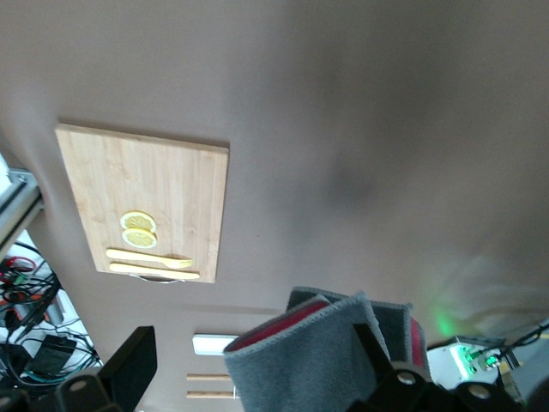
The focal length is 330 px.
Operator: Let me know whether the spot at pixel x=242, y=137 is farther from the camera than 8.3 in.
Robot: yep
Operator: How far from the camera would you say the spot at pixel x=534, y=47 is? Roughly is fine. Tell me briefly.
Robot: Looks like 15 in.
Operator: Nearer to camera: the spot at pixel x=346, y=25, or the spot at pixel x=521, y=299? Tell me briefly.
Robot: Going with the spot at pixel x=346, y=25.
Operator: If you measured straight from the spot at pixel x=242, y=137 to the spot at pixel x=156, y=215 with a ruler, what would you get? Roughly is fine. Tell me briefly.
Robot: They're about 8 in apart.
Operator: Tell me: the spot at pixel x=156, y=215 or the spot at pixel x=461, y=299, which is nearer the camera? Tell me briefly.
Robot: I'd say the spot at pixel x=156, y=215.
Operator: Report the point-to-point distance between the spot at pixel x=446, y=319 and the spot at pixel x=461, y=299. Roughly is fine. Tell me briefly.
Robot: Best guess: 4 in.
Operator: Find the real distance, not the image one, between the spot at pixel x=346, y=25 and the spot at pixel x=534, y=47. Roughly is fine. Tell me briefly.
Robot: Looks like 9 in.
